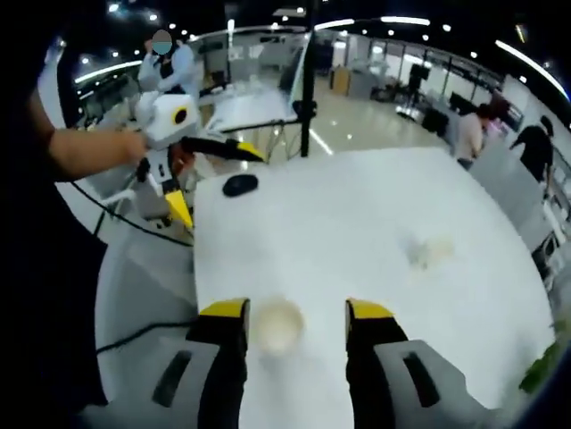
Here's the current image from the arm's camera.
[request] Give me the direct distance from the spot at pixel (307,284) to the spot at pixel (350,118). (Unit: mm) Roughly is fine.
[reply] 3625 mm
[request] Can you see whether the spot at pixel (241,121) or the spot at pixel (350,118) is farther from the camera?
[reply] the spot at pixel (350,118)
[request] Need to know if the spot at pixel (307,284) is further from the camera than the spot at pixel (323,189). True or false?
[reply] false
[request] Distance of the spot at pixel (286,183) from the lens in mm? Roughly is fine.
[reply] 516 mm
